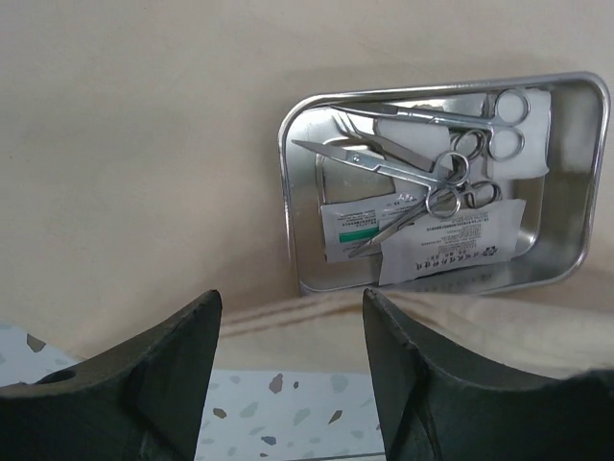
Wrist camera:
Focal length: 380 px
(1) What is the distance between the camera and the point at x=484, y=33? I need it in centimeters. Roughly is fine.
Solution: 27 cm
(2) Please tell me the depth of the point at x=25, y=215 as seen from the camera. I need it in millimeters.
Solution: 241 mm
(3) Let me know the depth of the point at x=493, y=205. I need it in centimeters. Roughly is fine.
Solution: 31 cm
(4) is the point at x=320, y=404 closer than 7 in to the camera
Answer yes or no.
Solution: no
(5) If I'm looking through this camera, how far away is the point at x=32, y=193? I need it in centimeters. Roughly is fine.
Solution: 24 cm
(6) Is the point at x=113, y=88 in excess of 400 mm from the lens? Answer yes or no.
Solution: no
